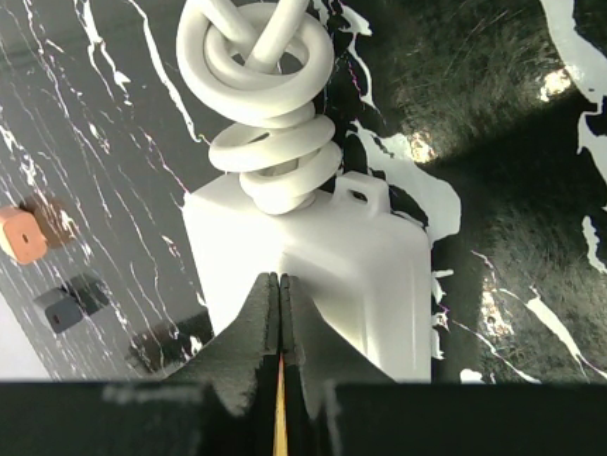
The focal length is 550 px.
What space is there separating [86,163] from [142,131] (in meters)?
0.09

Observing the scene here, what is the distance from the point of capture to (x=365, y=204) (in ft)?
0.50

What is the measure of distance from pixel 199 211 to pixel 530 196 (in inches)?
3.77

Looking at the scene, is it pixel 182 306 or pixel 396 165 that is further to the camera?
pixel 182 306

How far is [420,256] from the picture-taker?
14.5 cm

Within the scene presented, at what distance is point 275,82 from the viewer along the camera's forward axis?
4.97 inches

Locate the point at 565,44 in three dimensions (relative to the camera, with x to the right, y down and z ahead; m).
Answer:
(0.049, -0.034, 0.102)

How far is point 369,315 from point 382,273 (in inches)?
0.41

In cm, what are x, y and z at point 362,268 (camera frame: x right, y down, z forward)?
(1.4, 0.9, 12.9)

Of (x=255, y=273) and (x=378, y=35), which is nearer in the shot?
(x=378, y=35)

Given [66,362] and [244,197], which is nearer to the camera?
[244,197]

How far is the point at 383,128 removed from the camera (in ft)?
0.47

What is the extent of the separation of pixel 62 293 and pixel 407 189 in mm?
422

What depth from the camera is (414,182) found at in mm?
144

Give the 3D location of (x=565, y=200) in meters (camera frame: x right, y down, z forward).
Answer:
(0.055, -0.006, 0.117)

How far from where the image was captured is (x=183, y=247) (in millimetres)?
266

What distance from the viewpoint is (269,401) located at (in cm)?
7.2

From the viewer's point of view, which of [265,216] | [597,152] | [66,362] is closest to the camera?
[597,152]

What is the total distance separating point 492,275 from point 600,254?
2.8cm

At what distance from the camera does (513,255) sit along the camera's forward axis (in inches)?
5.24

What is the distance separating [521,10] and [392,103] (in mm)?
39

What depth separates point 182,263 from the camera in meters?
0.28

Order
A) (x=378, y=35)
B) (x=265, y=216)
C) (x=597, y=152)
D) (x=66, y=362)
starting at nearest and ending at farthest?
(x=597, y=152)
(x=378, y=35)
(x=265, y=216)
(x=66, y=362)
